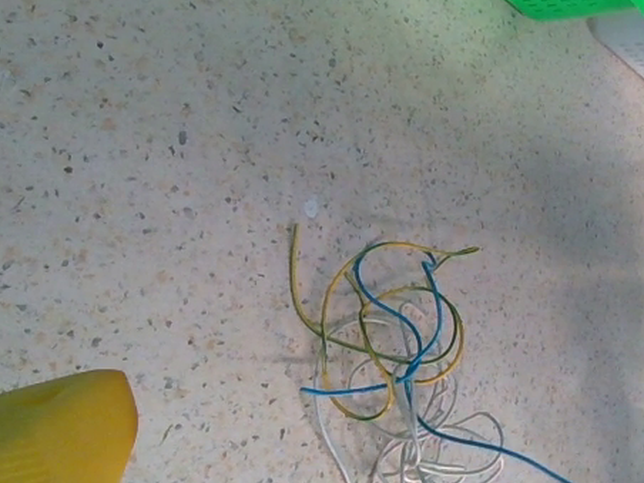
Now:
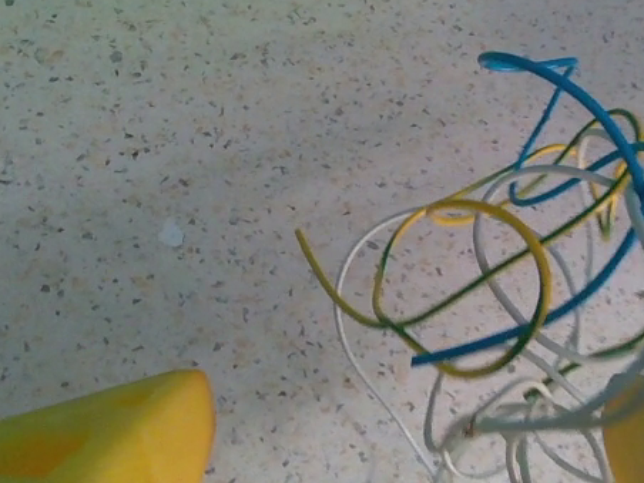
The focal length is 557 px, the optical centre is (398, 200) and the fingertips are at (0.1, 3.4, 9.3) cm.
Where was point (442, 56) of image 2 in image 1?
[500, 180]
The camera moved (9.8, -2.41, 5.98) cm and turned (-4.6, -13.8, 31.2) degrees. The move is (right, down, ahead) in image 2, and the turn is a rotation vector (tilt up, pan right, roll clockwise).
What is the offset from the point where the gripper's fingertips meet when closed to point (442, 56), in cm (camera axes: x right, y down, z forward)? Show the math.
In image 1: (500, 180)
Lens distortion: small
Corrected for the turn = (500, 180) rotated by (4.6, 13.8, -31.2) degrees = (602, 42)
Parallax in x = 602 - 442 = 160 px
Pixels from centre = 602 - 398 = 204 px
Depth = (focal length · move right - pixels from centre · move ahead) / parallax = (557 · 9.8 - 204 · 5.98) / 160 = (5458.6 - 1219.92) / 160 = 4238.68 / 160 = 26.5 cm
Right of the camera = (x - centre x) · depth / focal length = (442 - 398) · 26.5 / 557 = 2.1 cm
Down from the camera = (y - centre y) · depth / focal length = (56 - 200) · 26.5 / 557 = -6.9 cm
Offset = (right, down, depth) - fingertips = (2.1, -6.9, 26.5) - (0.1, 3.4, 9.3) = (2.0, -10.3, 17.2) cm
Would closing now pinch that exact spot? no
